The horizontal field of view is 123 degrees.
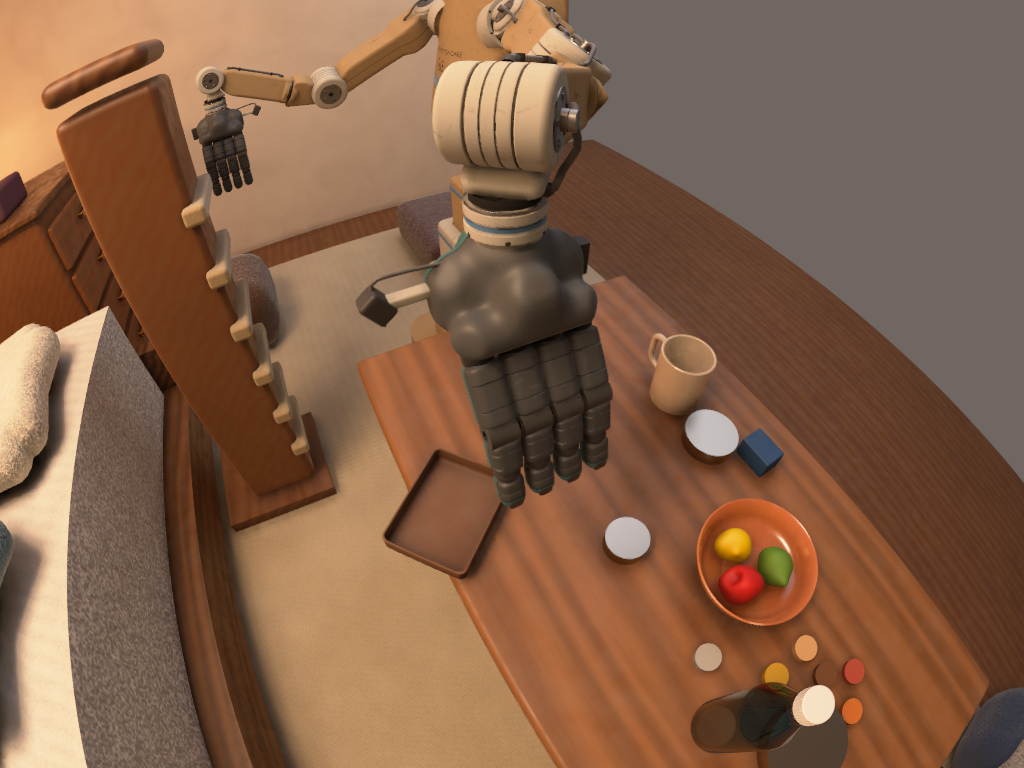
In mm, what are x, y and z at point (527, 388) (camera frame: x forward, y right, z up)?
(355, 12, -3)

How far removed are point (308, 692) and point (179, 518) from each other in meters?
0.595

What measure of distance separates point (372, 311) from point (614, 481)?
18.18 inches

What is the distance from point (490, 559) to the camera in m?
0.581

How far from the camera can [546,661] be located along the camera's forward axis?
19.34 inches

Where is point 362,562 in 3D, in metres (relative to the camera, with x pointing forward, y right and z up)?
(1.271, -0.433, -0.517)

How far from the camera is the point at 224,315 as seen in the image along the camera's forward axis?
91.1cm

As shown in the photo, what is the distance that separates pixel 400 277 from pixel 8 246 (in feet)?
5.781

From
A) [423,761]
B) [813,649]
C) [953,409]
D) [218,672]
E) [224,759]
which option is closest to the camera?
[813,649]

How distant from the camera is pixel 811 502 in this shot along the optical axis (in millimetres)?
626

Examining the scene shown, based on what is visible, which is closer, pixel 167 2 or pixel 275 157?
pixel 167 2

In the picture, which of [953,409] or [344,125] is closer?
[953,409]

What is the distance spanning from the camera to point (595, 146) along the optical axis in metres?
3.572

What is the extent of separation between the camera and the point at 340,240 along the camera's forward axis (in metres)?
2.486

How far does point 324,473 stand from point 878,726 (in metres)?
1.514

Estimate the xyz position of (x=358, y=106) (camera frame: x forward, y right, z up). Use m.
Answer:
(2.211, -0.838, 1.516)

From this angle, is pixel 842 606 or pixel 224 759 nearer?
pixel 842 606

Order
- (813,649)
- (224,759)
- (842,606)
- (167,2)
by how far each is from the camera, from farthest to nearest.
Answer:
(167,2) > (224,759) > (842,606) > (813,649)

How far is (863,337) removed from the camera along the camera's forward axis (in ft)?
6.613

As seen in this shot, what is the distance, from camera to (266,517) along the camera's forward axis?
1.330 m

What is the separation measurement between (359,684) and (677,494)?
3.181 ft

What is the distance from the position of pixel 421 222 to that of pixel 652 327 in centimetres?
160.2

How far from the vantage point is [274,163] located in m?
2.192
